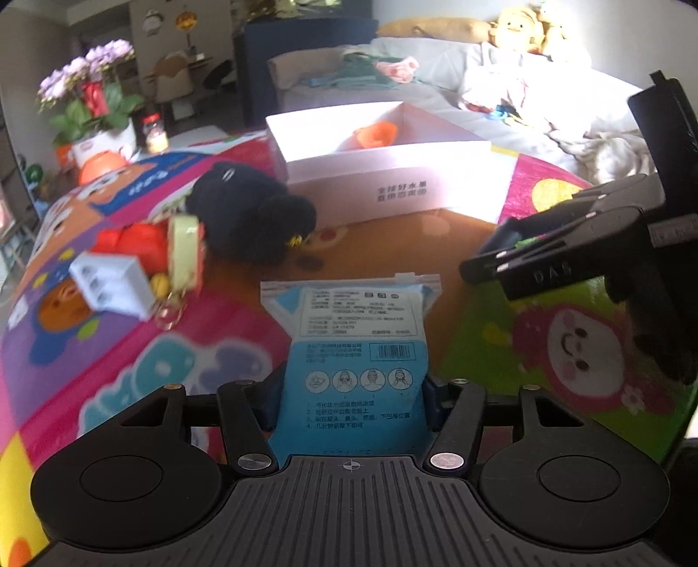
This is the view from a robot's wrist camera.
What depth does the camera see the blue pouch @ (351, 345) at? Around 127 mm.
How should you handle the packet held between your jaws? Grip gently so it doesn't tear
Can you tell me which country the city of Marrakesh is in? Morocco
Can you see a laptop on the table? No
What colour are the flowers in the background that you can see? Pale purple
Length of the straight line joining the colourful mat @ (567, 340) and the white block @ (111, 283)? Around 319 mm.
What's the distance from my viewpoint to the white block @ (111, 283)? Around 188 mm.
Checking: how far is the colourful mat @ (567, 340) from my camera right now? Around 182 mm.
